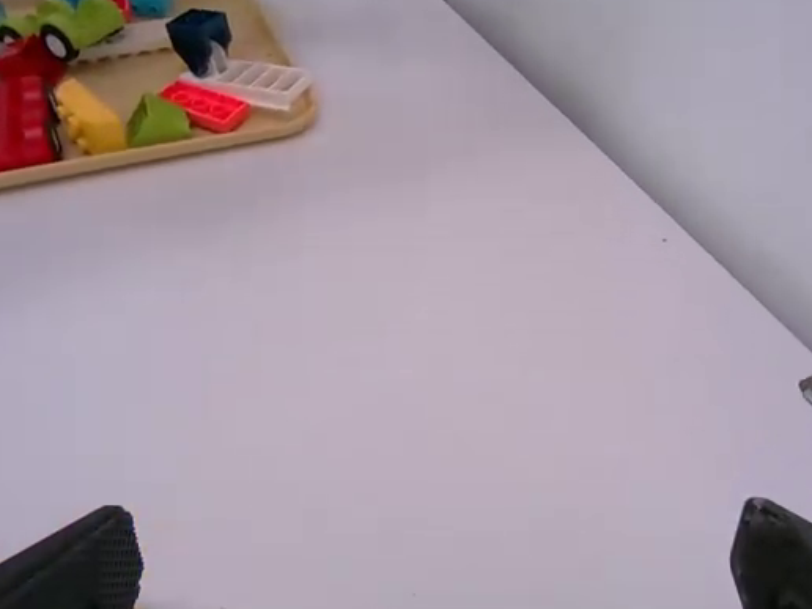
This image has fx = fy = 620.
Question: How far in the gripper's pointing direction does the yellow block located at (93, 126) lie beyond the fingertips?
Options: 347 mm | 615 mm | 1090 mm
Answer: 347 mm

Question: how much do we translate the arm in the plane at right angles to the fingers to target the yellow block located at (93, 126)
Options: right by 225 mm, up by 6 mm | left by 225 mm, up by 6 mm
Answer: left by 225 mm, up by 6 mm

